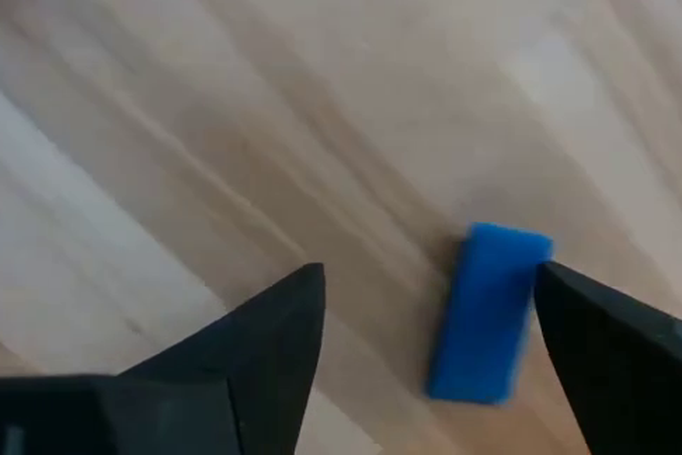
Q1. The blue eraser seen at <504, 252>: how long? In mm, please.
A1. 45

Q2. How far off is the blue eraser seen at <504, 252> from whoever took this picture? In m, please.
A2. 0.109

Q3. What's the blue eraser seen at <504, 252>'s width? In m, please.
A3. 0.021

